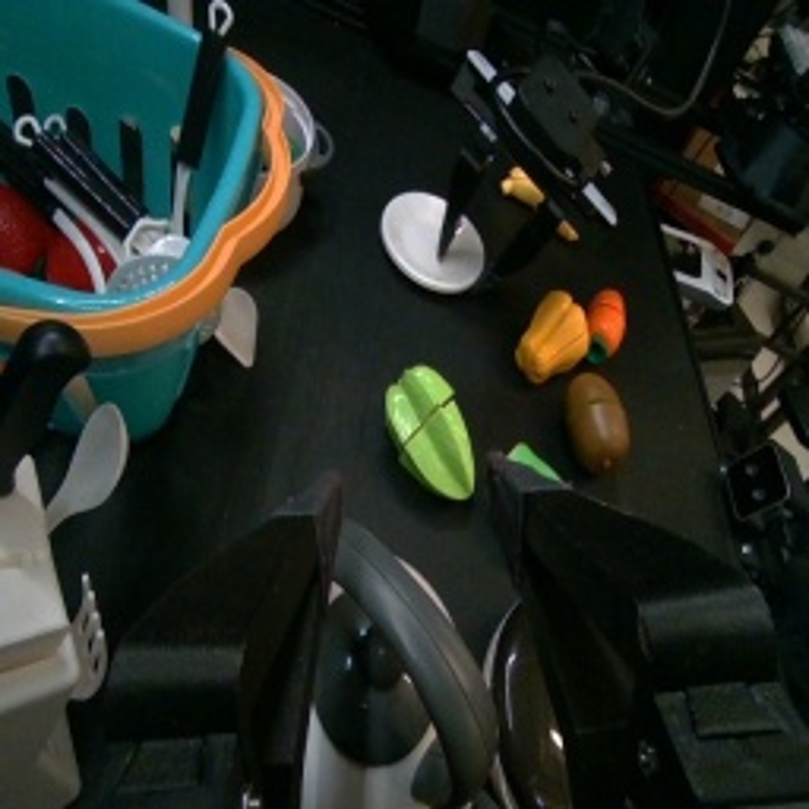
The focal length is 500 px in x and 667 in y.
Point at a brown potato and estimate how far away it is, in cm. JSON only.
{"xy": [595, 418], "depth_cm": 37.4}
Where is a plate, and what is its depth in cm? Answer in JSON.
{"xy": [412, 222], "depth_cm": 47.4}
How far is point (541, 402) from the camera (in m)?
0.421
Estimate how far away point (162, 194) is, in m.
0.336
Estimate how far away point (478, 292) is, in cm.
46.2
